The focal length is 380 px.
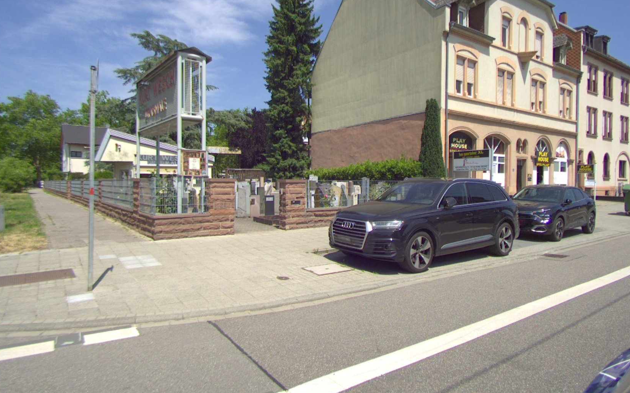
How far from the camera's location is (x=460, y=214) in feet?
24.7

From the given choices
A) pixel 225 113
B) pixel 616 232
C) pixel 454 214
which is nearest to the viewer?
pixel 454 214

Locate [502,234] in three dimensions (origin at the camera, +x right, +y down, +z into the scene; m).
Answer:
(4.25, 0.81, 8.69)

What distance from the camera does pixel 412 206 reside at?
7078mm

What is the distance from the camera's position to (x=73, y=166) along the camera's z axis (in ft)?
193

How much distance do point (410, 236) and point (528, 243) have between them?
5.33 m

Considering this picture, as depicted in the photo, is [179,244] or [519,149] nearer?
[179,244]

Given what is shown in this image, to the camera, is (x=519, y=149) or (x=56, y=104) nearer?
(x=519, y=149)

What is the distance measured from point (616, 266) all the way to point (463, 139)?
1476 cm

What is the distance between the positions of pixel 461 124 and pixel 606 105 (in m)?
19.6

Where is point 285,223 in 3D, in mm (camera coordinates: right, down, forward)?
(-868, 757, 10922)

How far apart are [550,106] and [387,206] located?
24.8 meters

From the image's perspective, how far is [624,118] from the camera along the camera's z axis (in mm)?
33644

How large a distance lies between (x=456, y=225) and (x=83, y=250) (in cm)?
730

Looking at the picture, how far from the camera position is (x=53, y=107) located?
244 feet

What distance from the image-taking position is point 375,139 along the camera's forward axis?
78.8 feet

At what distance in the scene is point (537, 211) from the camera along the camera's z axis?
10.8 m

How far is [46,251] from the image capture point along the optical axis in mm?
7200

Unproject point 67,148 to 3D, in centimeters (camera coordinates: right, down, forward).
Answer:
(-4084, -762, 6148)

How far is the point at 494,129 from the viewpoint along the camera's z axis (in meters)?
22.4

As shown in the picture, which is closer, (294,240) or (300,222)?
(294,240)

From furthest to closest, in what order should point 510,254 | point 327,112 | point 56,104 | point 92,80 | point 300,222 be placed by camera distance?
point 56,104, point 327,112, point 300,222, point 510,254, point 92,80

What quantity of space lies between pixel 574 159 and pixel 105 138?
32556 millimetres
